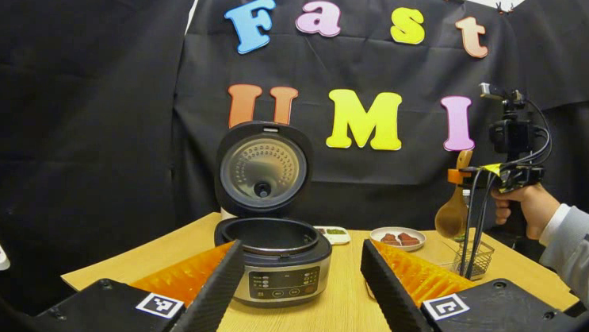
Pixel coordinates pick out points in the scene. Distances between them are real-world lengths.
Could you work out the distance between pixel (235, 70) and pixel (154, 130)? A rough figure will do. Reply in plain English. Measured in 3D, the distance from pixel (235, 70) to pixel (154, 130) is 47cm.
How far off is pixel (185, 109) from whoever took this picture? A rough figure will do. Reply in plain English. Pixel (185, 109) lies at roughly 103cm from the camera.
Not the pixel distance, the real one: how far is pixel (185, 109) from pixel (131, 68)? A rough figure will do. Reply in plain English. The direct distance between pixel (185, 109) and pixel (131, 68) works out to 33cm.
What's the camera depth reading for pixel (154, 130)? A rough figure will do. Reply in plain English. As far as I can tell, pixel (154, 130) is 95cm from the camera.
